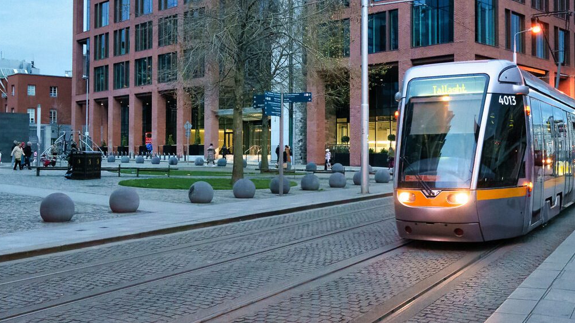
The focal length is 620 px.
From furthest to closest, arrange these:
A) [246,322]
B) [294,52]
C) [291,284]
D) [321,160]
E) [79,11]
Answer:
[79,11]
[321,160]
[294,52]
[291,284]
[246,322]

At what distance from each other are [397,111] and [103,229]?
19.8 ft

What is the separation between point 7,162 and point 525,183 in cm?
4775

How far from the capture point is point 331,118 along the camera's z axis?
4831cm

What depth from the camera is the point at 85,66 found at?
75.7 metres

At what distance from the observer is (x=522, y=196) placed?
369 inches

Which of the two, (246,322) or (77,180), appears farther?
(77,180)

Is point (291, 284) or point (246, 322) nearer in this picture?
point (246, 322)

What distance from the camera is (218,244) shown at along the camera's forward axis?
10.6 meters

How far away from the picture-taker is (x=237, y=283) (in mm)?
7418

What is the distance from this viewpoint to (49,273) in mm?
8439

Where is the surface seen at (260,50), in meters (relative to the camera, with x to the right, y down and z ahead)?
(-1.01, -4.17, 23.37)

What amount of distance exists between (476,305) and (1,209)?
12980 millimetres

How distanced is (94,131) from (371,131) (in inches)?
1538

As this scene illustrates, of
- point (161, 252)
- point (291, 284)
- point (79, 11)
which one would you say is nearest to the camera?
point (291, 284)

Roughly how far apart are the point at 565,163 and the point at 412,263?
5983 millimetres

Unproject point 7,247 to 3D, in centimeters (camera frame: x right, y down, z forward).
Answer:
(-434, 133, 1014)

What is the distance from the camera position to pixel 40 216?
47.2 feet

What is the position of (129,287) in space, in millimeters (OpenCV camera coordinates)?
(-1816, 1452, 7409)

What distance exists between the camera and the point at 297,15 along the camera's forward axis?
22.8m

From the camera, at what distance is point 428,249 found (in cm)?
965

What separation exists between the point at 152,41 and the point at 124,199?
1898 inches

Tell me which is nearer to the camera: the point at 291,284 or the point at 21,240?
the point at 291,284
